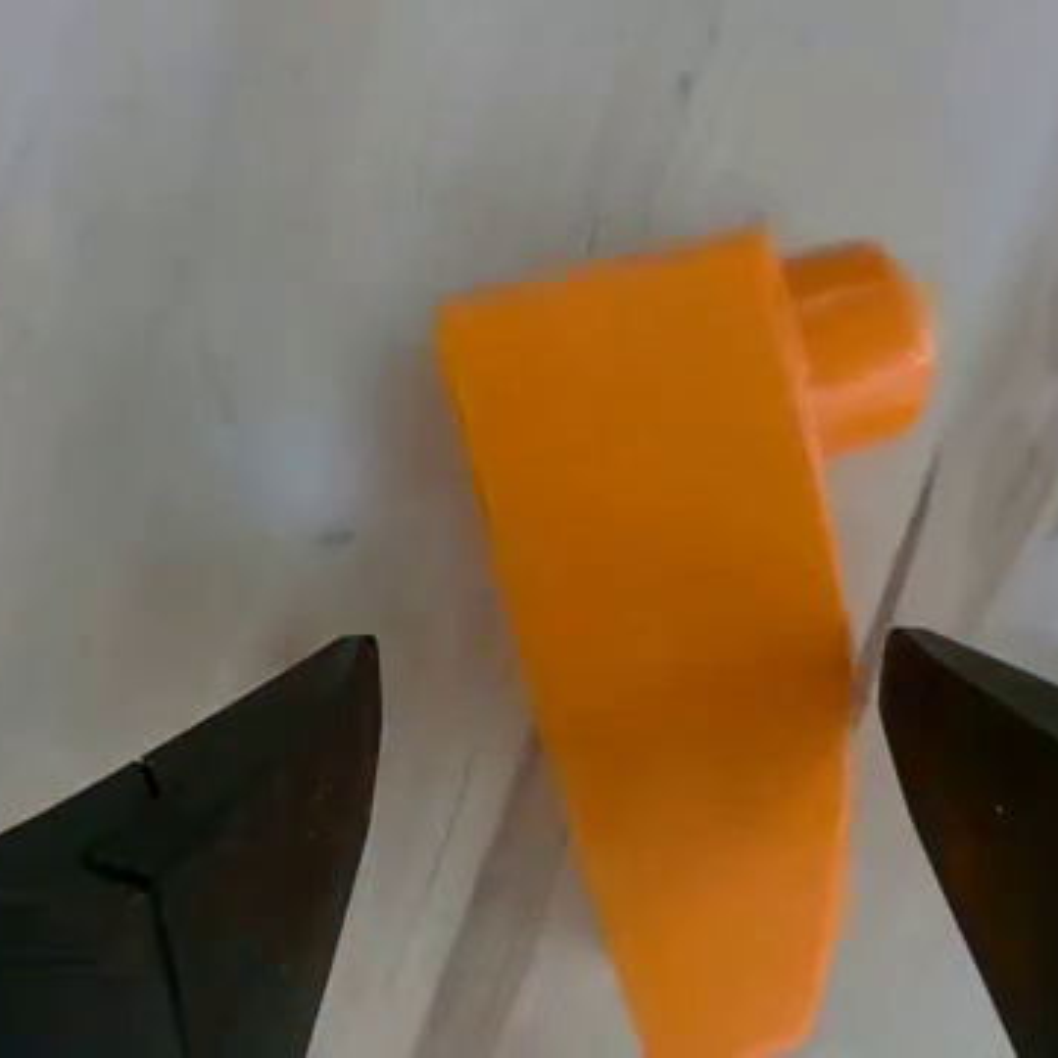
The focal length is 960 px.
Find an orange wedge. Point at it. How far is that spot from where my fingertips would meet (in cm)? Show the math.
Where the fingertips would meet: at (656, 691), depth: about 10.9 cm
Orange wedge: at (674, 589), depth: about 10.5 cm
Ahead = object depth - fingertip depth = 10.5 - 10.9 = -0.4 cm
Right of the fingertips: about 0.2 cm
Down from the fingertips: about -1.2 cm
Total distance = sqrt(ahead^2 + right^2 + down^2) = sqrt((-0.4)^2 + 0.2^2 + (-1.2)^2) = 1.3 cm
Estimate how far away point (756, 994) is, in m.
0.111
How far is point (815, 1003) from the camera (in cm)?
11.2
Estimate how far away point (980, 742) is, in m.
0.085
